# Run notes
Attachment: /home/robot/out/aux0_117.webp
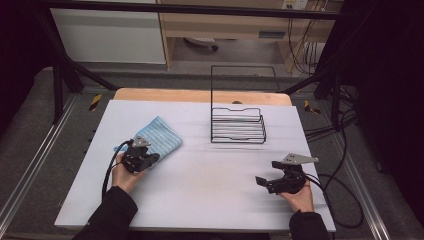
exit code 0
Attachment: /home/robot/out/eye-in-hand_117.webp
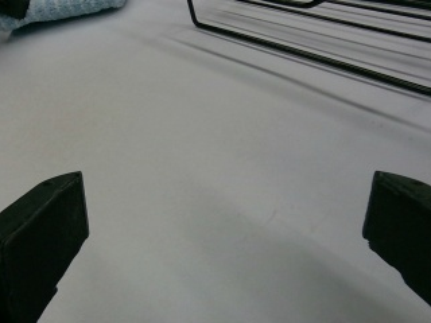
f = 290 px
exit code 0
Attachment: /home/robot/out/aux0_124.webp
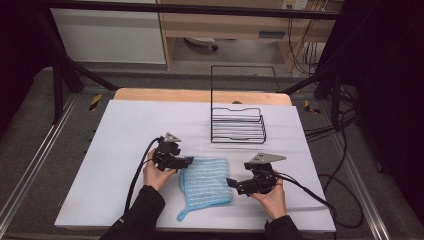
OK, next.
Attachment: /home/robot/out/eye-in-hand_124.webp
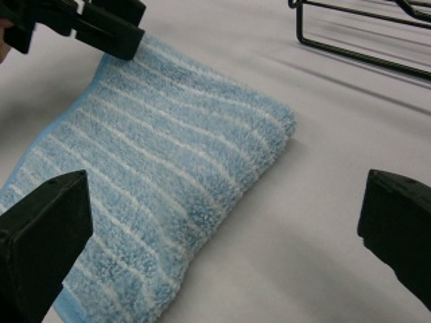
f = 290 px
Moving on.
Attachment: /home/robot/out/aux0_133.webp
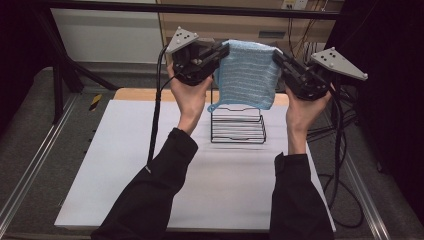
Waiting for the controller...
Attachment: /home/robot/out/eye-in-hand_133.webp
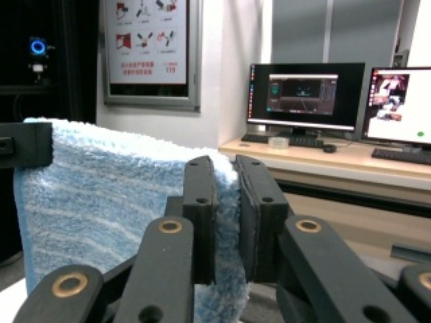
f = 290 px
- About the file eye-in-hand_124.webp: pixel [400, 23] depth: 9 inches
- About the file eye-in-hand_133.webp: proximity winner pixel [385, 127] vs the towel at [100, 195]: the towel at [100, 195]
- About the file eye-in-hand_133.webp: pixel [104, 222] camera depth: 6 inches
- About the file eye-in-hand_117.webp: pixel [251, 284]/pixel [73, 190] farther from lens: pixel [251, 284]
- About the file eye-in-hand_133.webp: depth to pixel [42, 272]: 7 inches
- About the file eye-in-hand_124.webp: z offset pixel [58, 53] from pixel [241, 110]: 5 inches
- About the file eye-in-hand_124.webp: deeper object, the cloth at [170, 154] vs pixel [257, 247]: the cloth at [170, 154]
